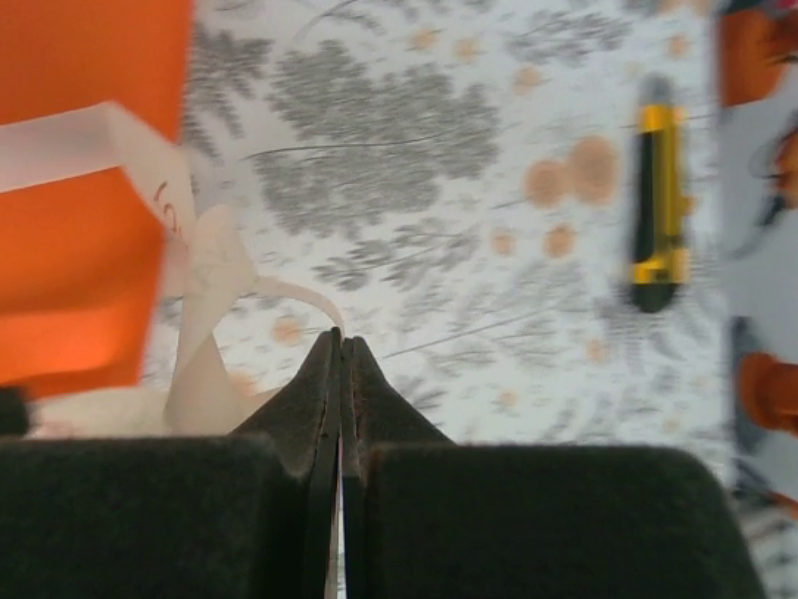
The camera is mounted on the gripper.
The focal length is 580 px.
The real width of the yellow utility knife near 657,195 is roughly 0.037 m.
The yellow utility knife near 657,195 sits 0.390 m from the camera.
At full length, the yellow utility knife near 657,195 measures close to 0.164 m.
